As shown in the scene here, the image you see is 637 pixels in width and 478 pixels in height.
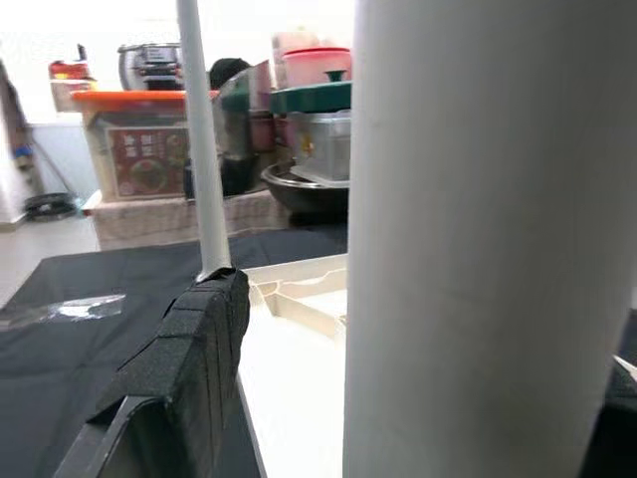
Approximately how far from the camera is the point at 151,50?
3.458ft

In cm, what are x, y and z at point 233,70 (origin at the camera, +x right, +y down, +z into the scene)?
(-25.1, -47.9, 116.9)

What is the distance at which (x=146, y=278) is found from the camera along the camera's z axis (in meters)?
0.622

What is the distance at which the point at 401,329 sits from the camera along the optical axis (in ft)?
0.206

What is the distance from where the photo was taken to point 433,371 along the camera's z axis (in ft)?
0.194

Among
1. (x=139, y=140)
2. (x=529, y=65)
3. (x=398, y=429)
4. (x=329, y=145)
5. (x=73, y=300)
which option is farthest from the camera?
(x=139, y=140)

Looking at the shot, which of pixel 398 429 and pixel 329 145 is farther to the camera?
pixel 329 145

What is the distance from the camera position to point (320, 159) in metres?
0.846

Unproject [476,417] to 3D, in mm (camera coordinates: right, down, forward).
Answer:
(23, 27, 58)

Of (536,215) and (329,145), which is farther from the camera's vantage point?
(329,145)

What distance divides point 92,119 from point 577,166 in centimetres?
115.1

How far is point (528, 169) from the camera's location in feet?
0.160

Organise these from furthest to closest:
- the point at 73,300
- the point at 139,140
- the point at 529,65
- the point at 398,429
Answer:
the point at 139,140 → the point at 73,300 → the point at 398,429 → the point at 529,65

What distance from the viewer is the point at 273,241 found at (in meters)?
0.737

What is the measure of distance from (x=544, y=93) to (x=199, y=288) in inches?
3.09

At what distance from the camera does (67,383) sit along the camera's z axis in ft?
1.342

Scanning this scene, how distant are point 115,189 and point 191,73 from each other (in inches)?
28.70

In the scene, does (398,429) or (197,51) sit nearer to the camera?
(398,429)

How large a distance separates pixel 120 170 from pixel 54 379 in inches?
28.63

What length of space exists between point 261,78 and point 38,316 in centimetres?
81.8

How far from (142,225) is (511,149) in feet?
3.636

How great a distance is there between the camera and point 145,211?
1.037m

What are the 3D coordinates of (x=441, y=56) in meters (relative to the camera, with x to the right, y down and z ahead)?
(0.016, -0.023, 0.052)
